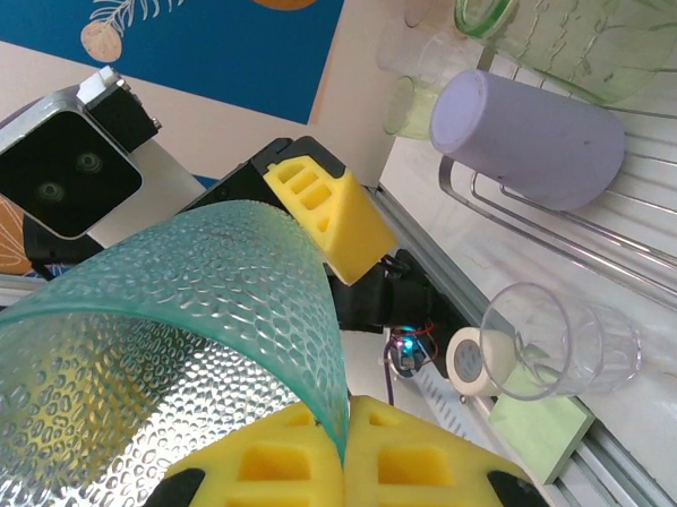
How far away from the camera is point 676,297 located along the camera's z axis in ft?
1.010

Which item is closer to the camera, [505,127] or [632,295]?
[505,127]

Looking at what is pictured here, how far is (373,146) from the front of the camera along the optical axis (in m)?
0.784

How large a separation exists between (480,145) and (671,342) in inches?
7.58

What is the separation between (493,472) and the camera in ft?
0.203

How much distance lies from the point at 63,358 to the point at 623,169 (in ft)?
1.318

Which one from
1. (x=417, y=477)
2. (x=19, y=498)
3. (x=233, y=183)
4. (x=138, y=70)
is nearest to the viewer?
(x=417, y=477)

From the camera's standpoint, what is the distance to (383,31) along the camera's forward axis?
0.689 m

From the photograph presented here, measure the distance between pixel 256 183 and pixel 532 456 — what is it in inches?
13.70

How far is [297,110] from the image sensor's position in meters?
0.713

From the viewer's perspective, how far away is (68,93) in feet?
0.546

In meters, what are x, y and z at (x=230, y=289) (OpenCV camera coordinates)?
(-0.018, 0.006, 0.074)

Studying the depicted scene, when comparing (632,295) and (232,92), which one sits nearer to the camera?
(632,295)

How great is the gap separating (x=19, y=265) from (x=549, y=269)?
770mm

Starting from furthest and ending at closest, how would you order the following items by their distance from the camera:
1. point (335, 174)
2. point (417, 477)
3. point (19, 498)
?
point (335, 174), point (19, 498), point (417, 477)

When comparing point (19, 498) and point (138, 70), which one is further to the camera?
point (138, 70)

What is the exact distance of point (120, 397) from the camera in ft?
0.377

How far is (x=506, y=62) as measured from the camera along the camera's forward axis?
50.2 cm

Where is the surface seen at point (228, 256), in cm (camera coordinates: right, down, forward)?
(-2.1, 0.1, 8.6)

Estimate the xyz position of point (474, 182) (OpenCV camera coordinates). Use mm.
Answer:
(155, -80, 506)

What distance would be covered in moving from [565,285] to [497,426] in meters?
0.149

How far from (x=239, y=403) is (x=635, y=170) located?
0.363 m

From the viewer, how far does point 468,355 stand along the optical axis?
0.448 meters
